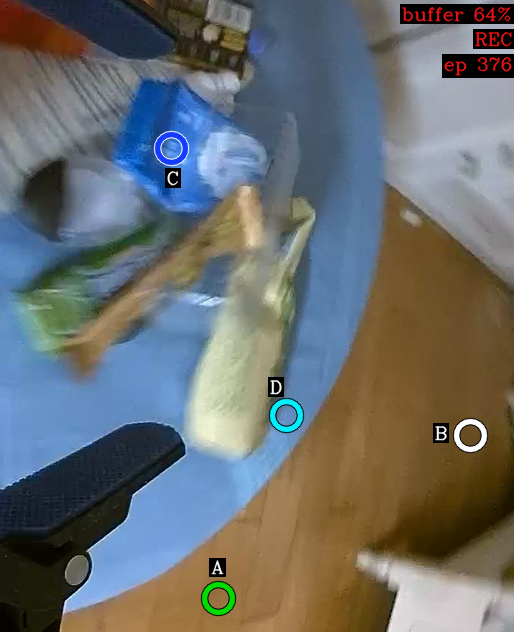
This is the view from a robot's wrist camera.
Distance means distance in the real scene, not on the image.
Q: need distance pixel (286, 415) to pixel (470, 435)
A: 186.2 cm.
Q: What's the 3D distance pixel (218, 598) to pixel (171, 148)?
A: 108.6 cm.
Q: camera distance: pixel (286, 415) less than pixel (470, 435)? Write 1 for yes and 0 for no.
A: 1
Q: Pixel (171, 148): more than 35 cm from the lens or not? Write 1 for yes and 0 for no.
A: 0
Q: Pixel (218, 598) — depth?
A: 96.8 cm.
